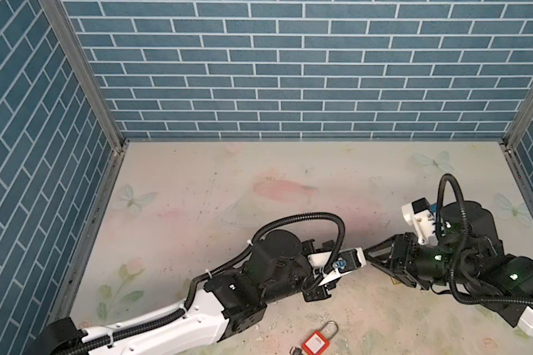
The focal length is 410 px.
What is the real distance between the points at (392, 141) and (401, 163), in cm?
9.4
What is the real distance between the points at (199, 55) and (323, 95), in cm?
34.2
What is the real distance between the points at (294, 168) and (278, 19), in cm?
40.2
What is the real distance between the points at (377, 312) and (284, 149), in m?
0.54
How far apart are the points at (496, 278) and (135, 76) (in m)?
0.97
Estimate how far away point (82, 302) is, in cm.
92.3
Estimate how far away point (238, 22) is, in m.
0.98
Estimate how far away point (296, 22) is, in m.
0.98
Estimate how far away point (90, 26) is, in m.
0.99
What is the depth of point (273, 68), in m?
1.08
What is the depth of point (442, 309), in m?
0.91
